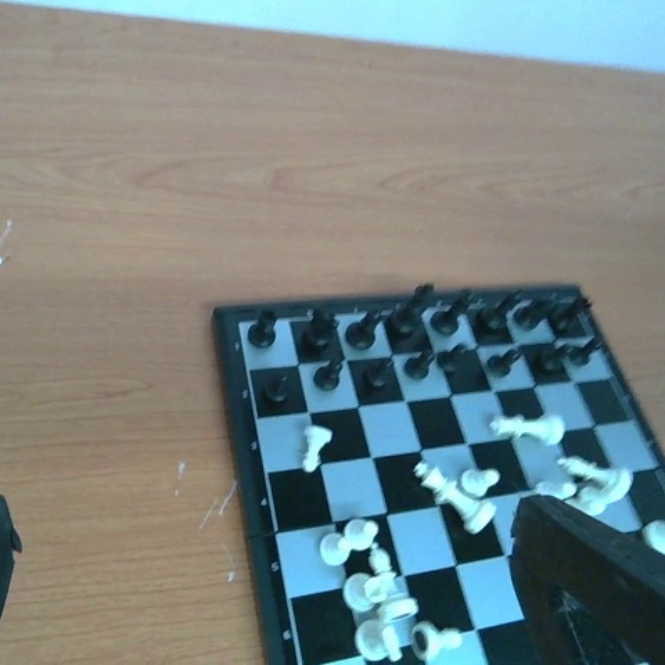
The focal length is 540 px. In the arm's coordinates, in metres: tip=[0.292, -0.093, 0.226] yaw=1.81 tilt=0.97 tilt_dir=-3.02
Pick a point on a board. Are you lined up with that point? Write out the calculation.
Board: at (403, 423)
Going straight down, the gripper lands at: (190, 606)
Gap right in the picture ≈ 0.122 m
Gap up in the picture ≈ 0.101 m
Picture right, in the arm's axes = (cos(yaw), sin(yaw)) = (cos(1.81), sin(1.81)) = (-0.237, 0.972)
Picture up, in the arm's axes = (-sin(yaw), cos(yaw)) = (-0.972, -0.237)
Move = gap right × picture right + gap up × picture up = 0.122 × (-0.237, 0.972) + 0.101 × (-0.972, -0.237) = (-0.127, 0.095) m
Goal = tip + move = (0.292, -0.093) + (-0.127, 0.095) = (0.165, 0.002) m
Distance to move = √((-0.127)² + 0.095²) = 0.159 m
Lined up (within 0.02 m)? 0.159 ≥ 0.02, so no
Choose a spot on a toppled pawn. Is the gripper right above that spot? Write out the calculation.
Toppled pawn: at (547, 428)
Going straight down, the gripper lands at: (190, 606)
Gap right in the picture ≈ 0.219 m
Gap up in the picture ≈ 0.103 m
Picture right, in the arm's axes = (cos(yaw), sin(yaw)) = (cos(1.81), sin(1.81)) = (-0.237, 0.972)
Picture up, in the arm's axes = (-sin(yaw), cos(yaw)) = (-0.972, -0.237)
Move = gap right × picture right + gap up × picture up = 0.219 × (-0.237, 0.972) + 0.103 × (-0.972, -0.237) = (-0.152, 0.188) m
Goal = tip + move = (0.292, -0.093) + (-0.152, 0.188) = (0.140, 0.095) m
Distance to move = √((-0.152)² + 0.188²) = 0.242 m
Lined up (within 0.02 m)? 0.242 ≥ 0.02, so no
